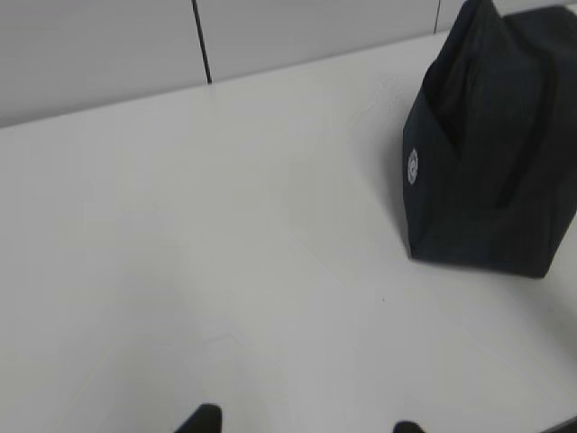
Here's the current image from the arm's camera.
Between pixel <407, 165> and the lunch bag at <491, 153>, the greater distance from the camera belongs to pixel <407, 165>.
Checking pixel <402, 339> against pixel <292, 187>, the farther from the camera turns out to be pixel <292, 187>.
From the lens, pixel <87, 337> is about 0.38 meters away.
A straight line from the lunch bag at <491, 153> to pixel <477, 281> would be 0.13 meters long.
